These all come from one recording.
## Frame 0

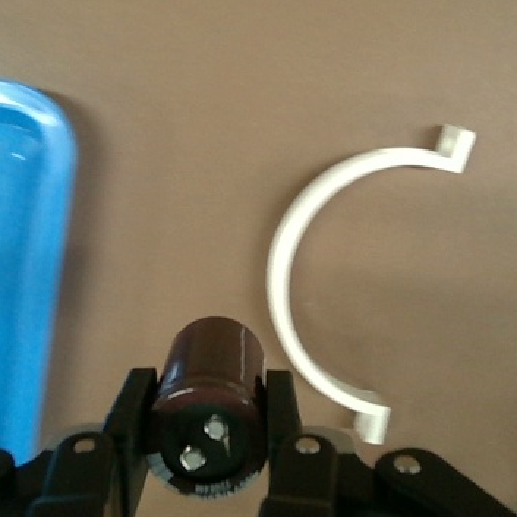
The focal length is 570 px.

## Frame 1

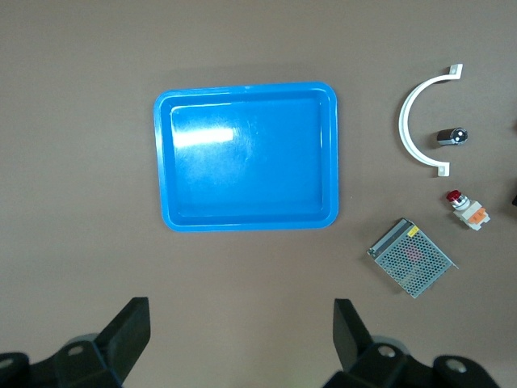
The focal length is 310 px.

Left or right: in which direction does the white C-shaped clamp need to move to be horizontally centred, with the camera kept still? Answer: left
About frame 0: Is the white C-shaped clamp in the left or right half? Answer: right
